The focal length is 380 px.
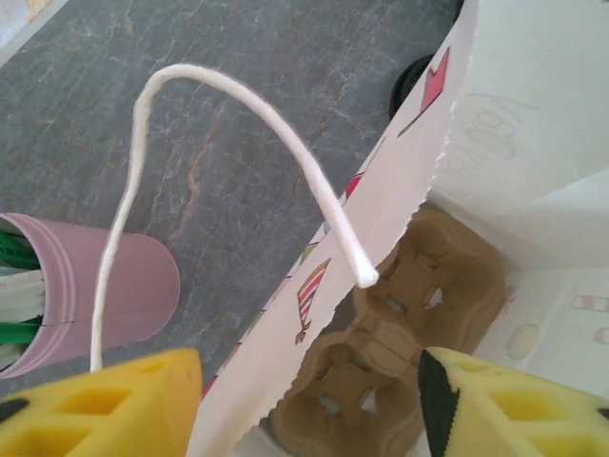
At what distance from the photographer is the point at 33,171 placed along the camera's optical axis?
40.8 centimetres

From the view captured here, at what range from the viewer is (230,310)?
0.351 m

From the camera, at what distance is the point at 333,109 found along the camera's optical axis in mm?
357

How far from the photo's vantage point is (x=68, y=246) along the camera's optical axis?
0.787 feet

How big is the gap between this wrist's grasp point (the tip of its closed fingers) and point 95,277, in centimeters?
21.0

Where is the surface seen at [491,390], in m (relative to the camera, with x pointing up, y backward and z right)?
(-0.030, -0.068, 0.035)

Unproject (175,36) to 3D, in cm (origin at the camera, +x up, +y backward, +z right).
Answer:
(20.6, -39.8, -13.3)

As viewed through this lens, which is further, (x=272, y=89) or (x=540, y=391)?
(x=272, y=89)

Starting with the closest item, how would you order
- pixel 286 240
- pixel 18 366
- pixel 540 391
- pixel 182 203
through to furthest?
pixel 540 391, pixel 18 366, pixel 286 240, pixel 182 203

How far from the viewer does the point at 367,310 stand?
274 millimetres

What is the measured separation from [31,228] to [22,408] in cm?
20.0

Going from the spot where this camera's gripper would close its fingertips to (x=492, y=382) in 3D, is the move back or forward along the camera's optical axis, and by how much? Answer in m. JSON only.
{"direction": "back", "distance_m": 0.023}

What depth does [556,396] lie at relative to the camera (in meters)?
0.066

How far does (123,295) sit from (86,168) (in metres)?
0.192

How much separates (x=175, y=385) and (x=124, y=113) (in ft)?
1.268

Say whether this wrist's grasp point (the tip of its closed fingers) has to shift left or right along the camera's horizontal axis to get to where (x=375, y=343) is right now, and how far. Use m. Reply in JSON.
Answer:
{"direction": "right", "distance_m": 0.053}

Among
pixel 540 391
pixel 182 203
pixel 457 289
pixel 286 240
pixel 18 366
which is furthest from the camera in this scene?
pixel 182 203

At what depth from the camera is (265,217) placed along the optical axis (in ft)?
1.167

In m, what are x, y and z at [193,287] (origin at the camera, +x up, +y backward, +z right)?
(-0.055, -0.360, -0.102)

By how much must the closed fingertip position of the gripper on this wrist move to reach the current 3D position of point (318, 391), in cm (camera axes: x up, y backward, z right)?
(-10.3, -22.2, 1.4)

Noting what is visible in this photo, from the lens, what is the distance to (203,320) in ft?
1.163

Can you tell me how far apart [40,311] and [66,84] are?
316 mm

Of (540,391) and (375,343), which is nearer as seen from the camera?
(540,391)

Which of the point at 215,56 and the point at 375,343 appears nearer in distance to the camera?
the point at 375,343

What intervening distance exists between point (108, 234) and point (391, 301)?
0.241m

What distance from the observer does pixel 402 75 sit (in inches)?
12.96

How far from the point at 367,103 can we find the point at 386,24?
0.082m
